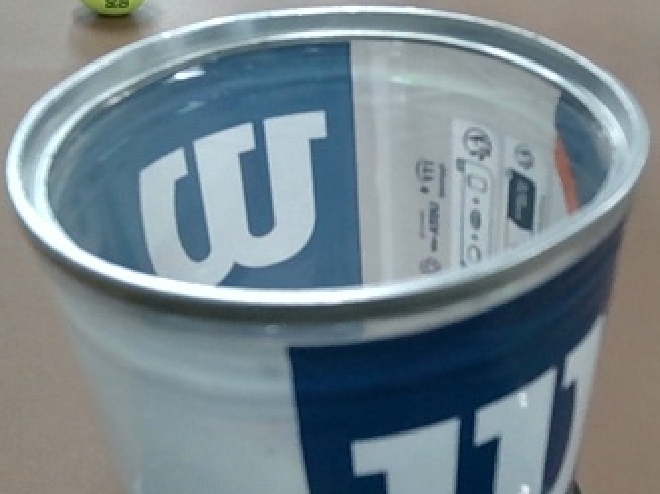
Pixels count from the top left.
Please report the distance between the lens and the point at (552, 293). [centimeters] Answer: 9.0 cm
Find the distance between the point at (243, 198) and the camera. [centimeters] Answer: 14.7 cm
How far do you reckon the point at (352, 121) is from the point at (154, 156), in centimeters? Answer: 3.6 cm
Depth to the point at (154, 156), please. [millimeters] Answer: 135 mm
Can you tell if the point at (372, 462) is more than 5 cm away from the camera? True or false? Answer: true
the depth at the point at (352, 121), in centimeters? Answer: 14.6 cm
